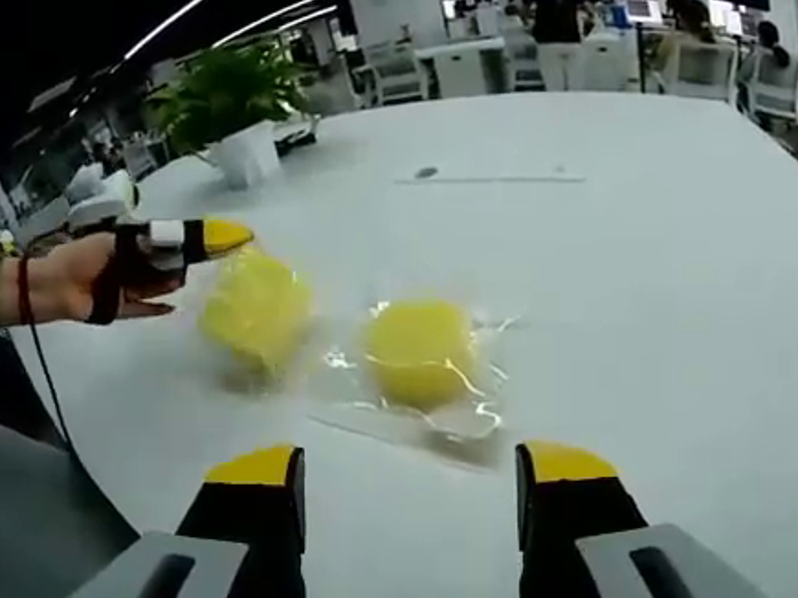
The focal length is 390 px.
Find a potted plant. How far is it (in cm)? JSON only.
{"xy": [230, 88], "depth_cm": 67.2}
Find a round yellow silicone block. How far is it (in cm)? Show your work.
Position in the image: (421, 340)
Edge pixels: (419, 301), (419, 408)
Size in the image = 408 − 301 = 107 px
Physical size ≈ 7.9 cm
Distance = focal length × physical size / size in the image = 390 × 7.9 / 107 = 28.8 cm
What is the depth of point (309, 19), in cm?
456.4
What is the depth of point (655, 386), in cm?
22.5
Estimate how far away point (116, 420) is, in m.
0.308
